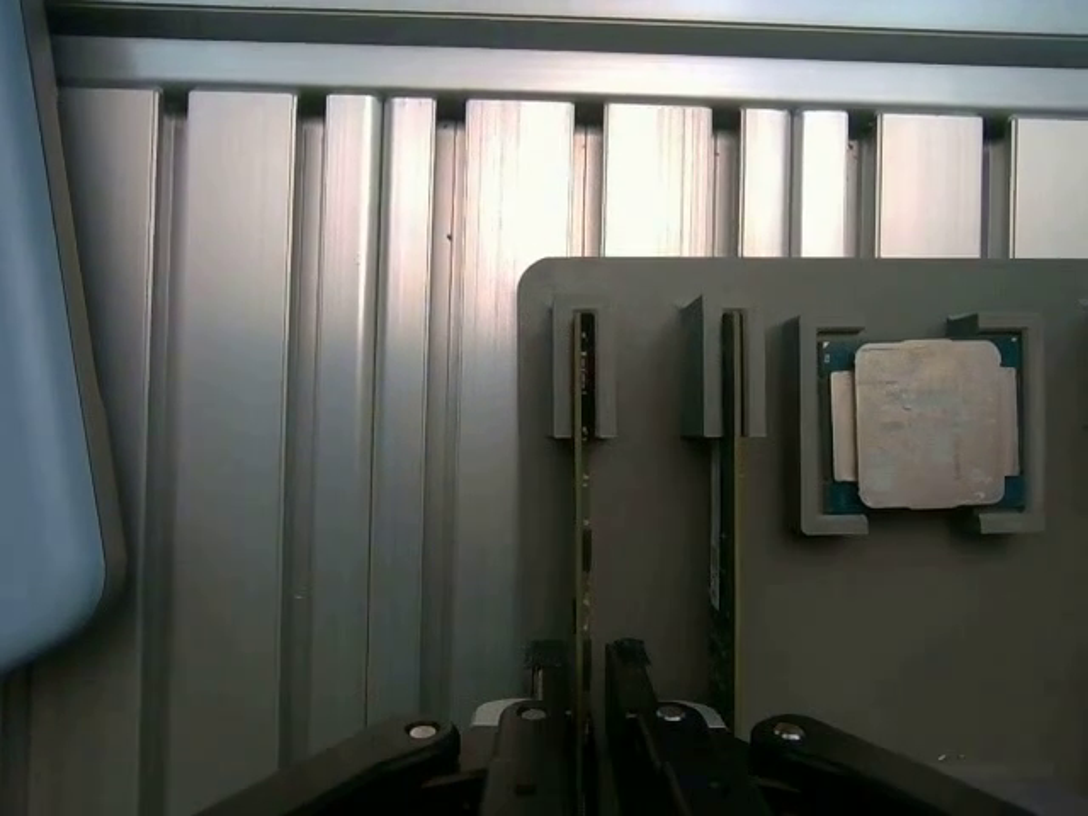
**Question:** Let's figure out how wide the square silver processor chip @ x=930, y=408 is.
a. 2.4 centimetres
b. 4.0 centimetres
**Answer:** b.

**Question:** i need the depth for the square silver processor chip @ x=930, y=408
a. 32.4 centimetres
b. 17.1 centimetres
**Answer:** b.

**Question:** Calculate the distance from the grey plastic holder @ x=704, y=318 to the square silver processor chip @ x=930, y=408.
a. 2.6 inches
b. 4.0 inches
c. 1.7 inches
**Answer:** a.

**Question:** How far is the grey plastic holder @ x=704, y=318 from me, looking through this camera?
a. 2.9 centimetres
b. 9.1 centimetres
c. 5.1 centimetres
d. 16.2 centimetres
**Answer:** d.

